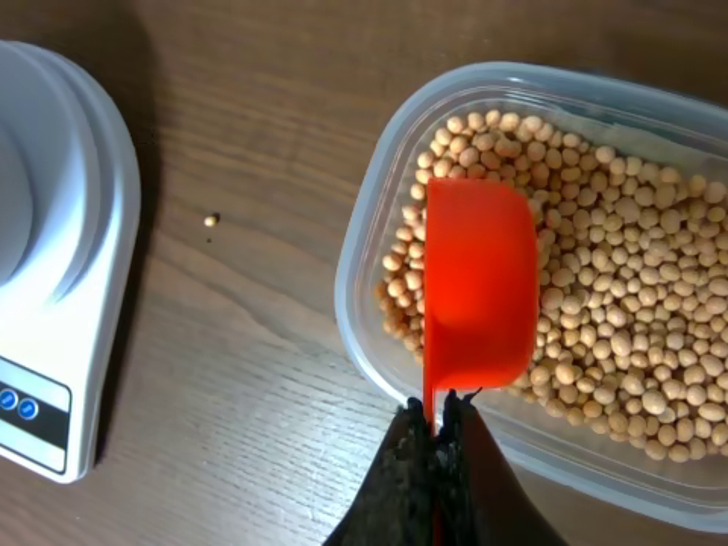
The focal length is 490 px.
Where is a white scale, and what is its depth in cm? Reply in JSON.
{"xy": [41, 187], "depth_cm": 22.6}
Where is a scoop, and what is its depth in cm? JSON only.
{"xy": [480, 234], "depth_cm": 11.7}
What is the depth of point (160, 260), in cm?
26.2
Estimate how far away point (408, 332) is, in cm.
17.6
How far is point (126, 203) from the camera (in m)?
0.243
